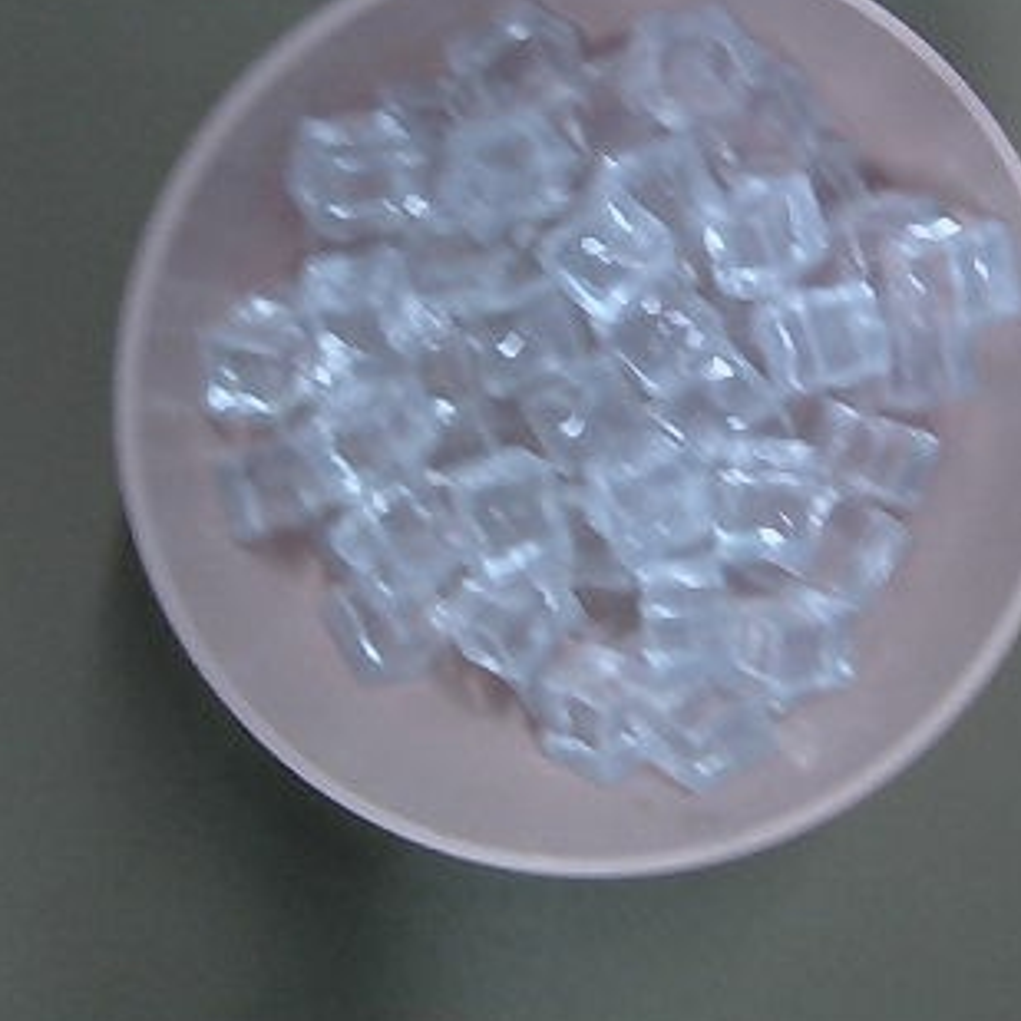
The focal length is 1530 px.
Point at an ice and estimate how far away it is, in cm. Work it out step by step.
Pixel: (817, 338)
Opposite edges: (756, 349), (887, 327)
Size in the image = sqrt((887 - 756)**2 + (349 - 327)**2) = 133 px
Real size ~ 3.1 cm
Distance from the camera = focal length * real size / size in the image = 1530 * 3.1 / 133 = 35.7 cm
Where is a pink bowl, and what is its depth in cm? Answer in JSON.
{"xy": [434, 761], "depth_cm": 34.7}
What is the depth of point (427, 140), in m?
0.343
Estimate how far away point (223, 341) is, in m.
0.334
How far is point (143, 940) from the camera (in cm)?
40.6
